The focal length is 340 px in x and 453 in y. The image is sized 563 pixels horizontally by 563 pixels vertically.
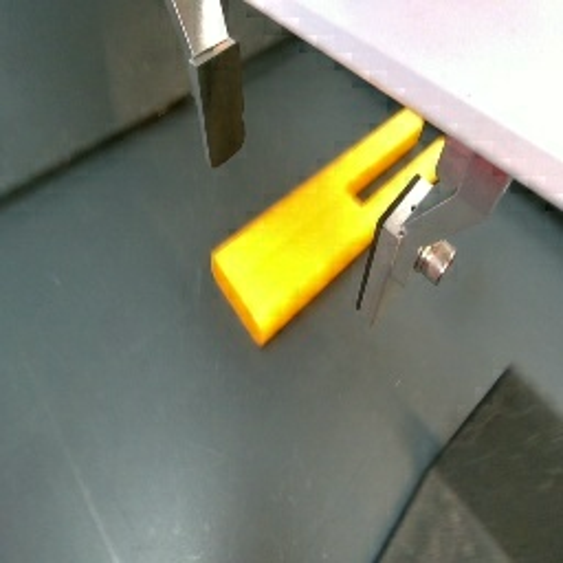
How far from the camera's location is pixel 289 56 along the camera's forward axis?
26.2 centimetres

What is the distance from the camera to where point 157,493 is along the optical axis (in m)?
0.13

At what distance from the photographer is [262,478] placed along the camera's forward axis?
132 mm

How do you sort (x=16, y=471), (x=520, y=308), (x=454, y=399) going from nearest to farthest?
(x=16, y=471)
(x=454, y=399)
(x=520, y=308)

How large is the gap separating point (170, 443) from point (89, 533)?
34mm

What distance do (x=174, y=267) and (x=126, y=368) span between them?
0.04m

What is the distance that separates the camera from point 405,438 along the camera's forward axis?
14.3cm

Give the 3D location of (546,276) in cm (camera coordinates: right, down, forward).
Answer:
(14.9, -0.2, 18.6)

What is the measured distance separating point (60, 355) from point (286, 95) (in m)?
0.18

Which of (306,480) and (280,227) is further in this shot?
(280,227)

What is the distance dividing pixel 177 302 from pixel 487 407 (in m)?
0.13

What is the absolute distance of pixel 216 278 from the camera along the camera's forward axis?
0.542 feet

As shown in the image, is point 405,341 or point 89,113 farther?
point 89,113

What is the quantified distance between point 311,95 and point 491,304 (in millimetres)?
153

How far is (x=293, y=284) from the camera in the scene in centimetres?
15.5

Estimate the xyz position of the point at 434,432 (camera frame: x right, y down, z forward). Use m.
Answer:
(0.068, 0.048, 0.145)

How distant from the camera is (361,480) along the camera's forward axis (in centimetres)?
13.5

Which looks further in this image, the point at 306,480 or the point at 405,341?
the point at 405,341

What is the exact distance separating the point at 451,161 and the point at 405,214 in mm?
22

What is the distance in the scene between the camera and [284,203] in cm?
17.5

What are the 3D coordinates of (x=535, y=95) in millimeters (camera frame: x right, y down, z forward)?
(41, -22, 53)

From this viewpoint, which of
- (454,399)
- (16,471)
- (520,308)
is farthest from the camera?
(520,308)

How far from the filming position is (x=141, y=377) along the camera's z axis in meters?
0.15
